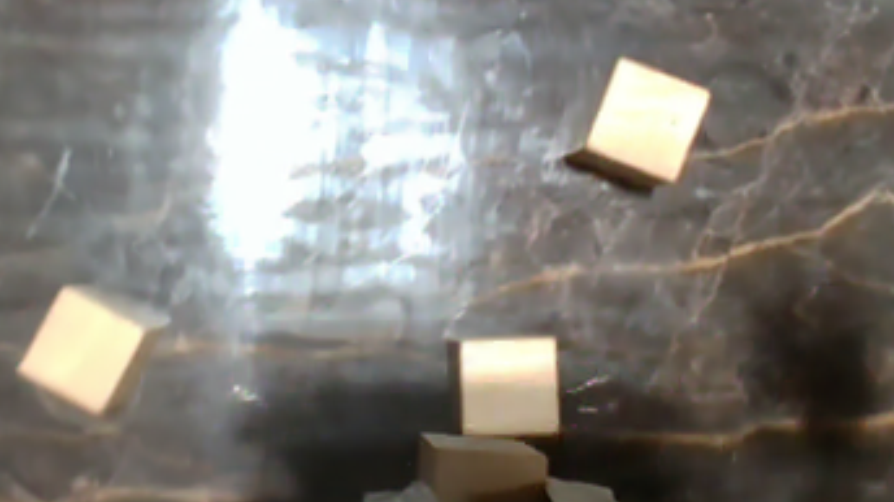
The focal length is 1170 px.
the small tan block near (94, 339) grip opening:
2.2 centimeters
